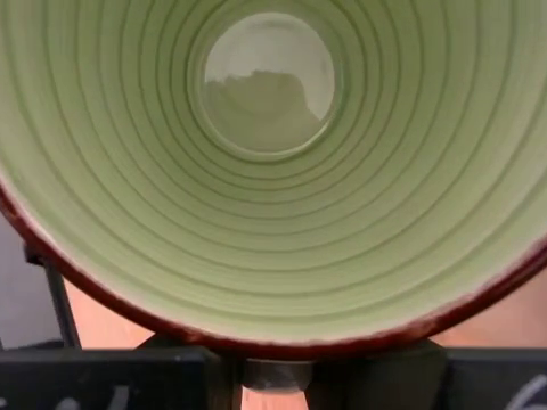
### Tell me the distance from the camera to pixel (201, 120).
134 millimetres.

### How long would a straight line from pixel (450, 157) to pixel (516, 95) be?
17 millimetres.

### Depth reading at pixel (506, 161)?
75 millimetres.

